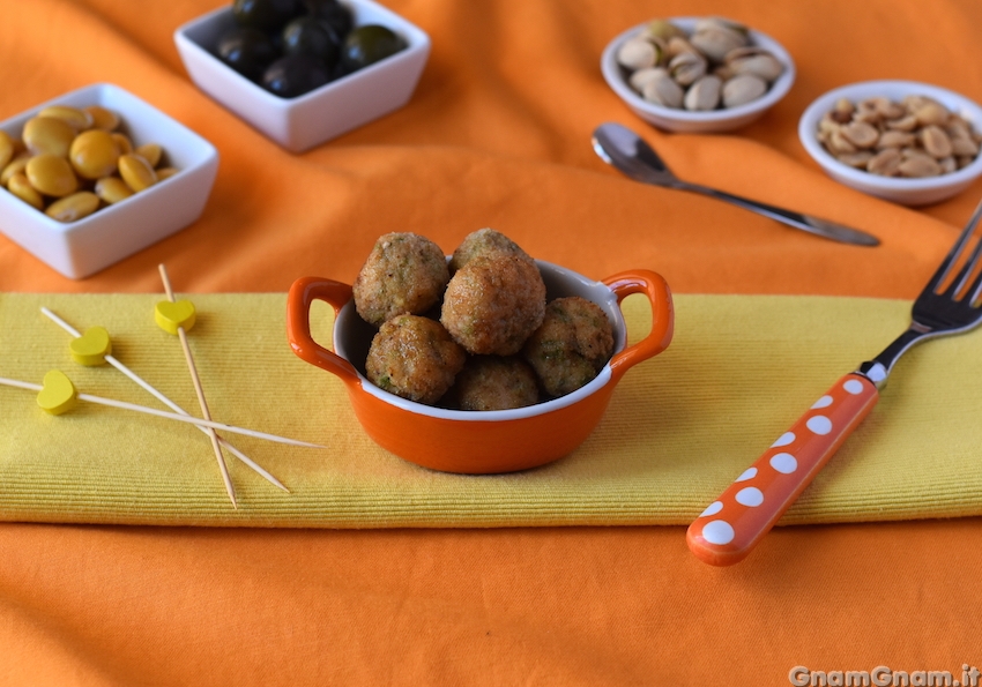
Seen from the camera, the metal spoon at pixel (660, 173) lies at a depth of 65.2 centimetres.
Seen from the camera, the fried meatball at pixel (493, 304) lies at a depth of 46.1 centimetres.
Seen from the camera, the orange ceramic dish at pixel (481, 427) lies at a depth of 46.2 centimetres.
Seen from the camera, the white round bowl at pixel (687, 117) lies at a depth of 66.4 centimetres.
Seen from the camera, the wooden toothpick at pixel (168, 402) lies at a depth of 50.3 centimetres.
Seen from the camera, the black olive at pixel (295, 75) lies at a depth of 64.8 centimetres.
